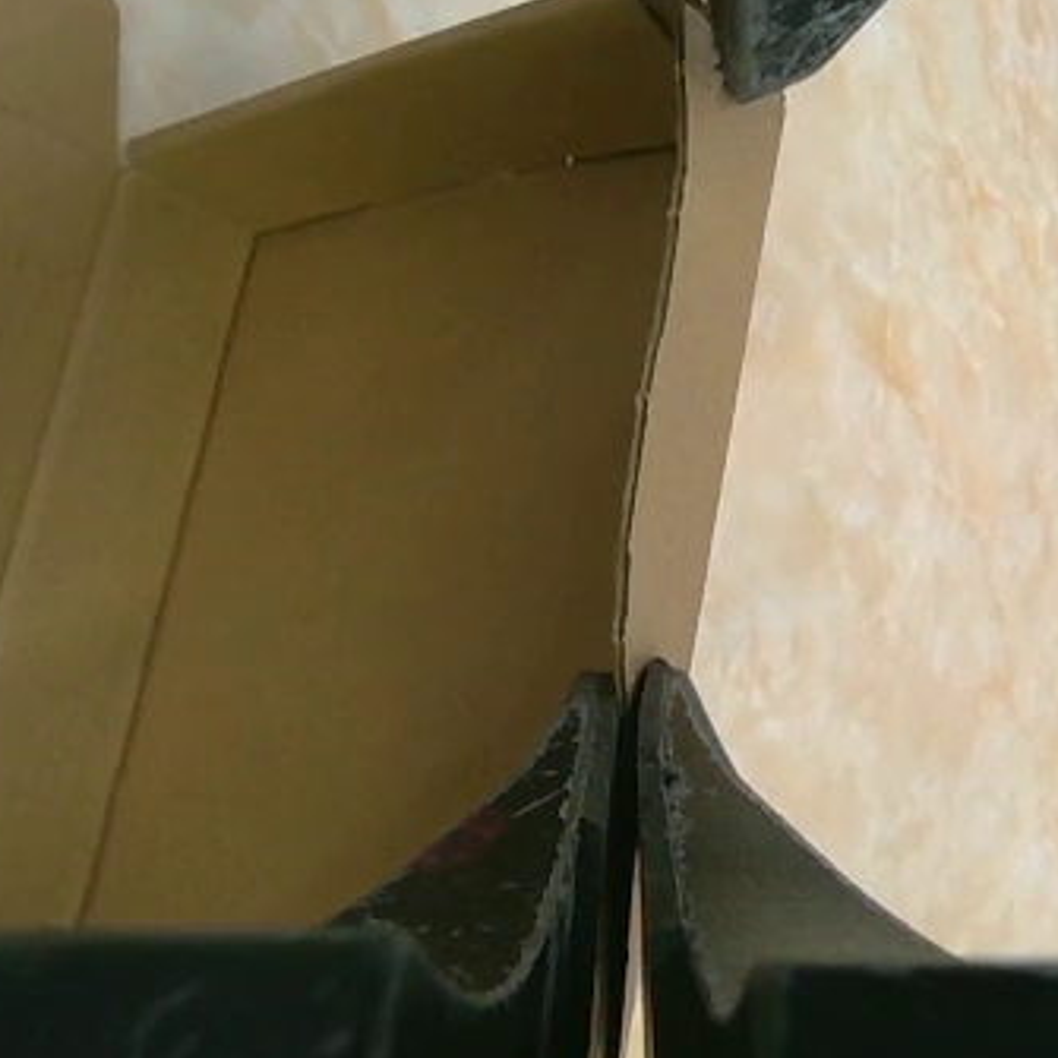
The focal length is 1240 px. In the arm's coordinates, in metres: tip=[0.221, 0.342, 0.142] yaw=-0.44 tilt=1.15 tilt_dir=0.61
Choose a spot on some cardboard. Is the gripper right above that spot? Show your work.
Cardboard: at (150, 529)
Spot straight below the gripper: (122, 645)
Gap right in the picture ≈ 0.005 m
Gap up in the picture ≈ 0.022 m
Picture right, in the arm's axes = (cos(yaw), sin(yaw)) = (cos(-0.44), sin(-0.44)) = (0.905, -0.426)
Picture up, in the arm's axes = (-sin(yaw), cos(yaw)) = (0.426, 0.905)
Move = gap right × picture right + gap up × picture up = 0.005 × (0.905, -0.426) + 0.022 × (0.426, 0.905) = (0.014, 0.018) m
Goal = tip + move = (0.221, 0.342) + (0.014, 0.018) = (0.235, 0.360) m
Distance to move = √(0.014² + 0.018²) = 0.023 m
Lined up (within 0.02 m)? 0.023 ≥ 0.02, so no
